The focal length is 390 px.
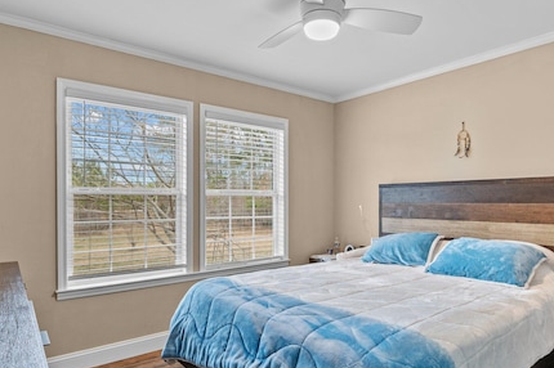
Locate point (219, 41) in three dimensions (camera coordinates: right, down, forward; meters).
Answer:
(-0.46, -1.15, 3.28)

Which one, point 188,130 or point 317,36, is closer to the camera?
point 317,36

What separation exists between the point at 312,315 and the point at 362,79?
9.88 feet

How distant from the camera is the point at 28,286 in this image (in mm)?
2902

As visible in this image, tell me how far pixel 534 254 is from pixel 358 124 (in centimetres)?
246

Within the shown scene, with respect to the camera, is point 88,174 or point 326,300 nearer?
point 326,300

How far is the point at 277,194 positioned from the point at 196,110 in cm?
129

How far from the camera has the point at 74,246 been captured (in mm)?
3145

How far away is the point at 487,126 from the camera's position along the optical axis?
3.45 m

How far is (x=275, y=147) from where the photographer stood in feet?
14.5

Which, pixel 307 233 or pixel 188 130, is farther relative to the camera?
pixel 307 233

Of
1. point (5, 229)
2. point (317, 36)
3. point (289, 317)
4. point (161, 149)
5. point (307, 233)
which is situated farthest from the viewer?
point (307, 233)

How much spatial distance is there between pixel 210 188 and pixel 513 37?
9.47ft

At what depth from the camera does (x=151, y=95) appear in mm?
3501

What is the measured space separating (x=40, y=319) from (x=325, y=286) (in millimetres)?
2153

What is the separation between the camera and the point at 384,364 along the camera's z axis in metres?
1.41

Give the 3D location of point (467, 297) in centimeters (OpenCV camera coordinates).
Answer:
(112, 67, 224)

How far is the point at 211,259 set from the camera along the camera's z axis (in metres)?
3.86

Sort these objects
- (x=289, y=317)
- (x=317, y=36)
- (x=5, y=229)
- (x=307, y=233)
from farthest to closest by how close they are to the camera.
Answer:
(x=307, y=233)
(x=5, y=229)
(x=317, y=36)
(x=289, y=317)

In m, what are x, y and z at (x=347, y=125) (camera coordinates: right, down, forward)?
(0.86, -0.70, 4.81)

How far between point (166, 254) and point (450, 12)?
9.76 ft

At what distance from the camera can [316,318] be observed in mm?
1826

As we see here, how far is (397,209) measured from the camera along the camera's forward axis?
13.3 ft
